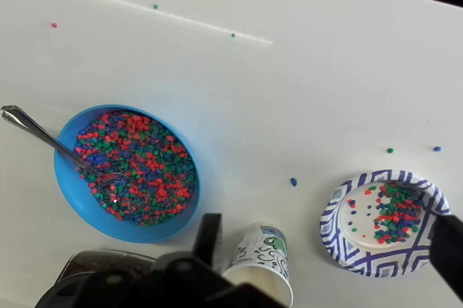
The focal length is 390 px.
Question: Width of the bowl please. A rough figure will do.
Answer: 178 millimetres

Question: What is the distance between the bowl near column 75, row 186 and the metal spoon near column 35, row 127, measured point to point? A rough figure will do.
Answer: 89 millimetres

